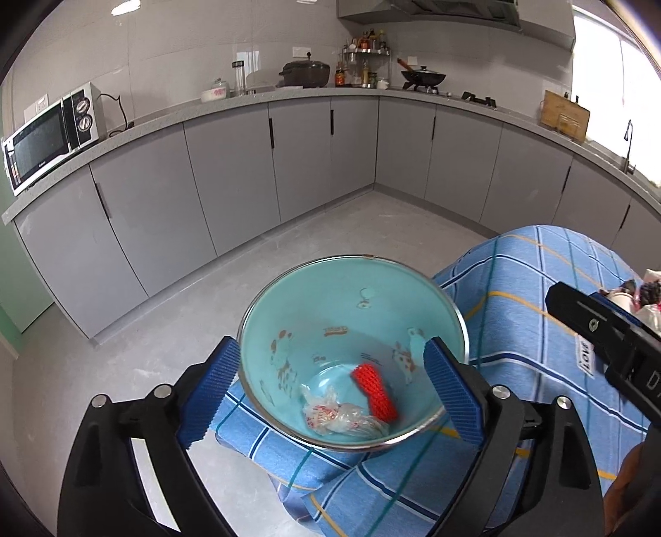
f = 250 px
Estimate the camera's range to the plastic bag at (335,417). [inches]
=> about 11.8 in
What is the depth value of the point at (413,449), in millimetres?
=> about 183 mm
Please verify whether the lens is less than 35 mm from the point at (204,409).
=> no
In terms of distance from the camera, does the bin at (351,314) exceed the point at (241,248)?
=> no
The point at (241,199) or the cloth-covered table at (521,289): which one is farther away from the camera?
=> the point at (241,199)
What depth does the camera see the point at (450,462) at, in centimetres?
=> about 14.8 cm
